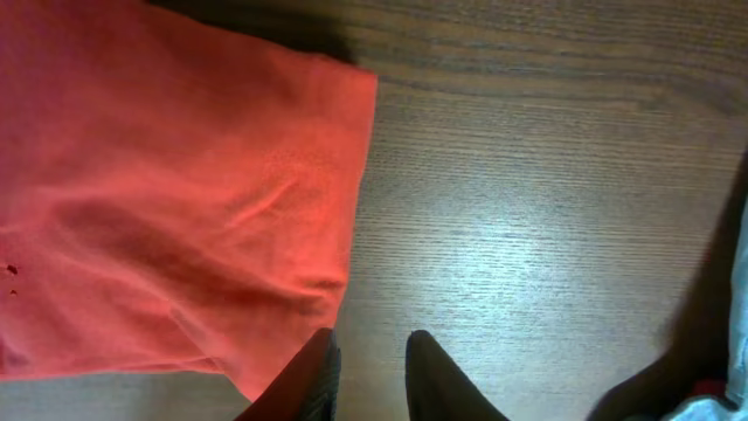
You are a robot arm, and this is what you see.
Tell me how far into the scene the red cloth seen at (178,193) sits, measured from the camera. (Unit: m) 0.168 metres.
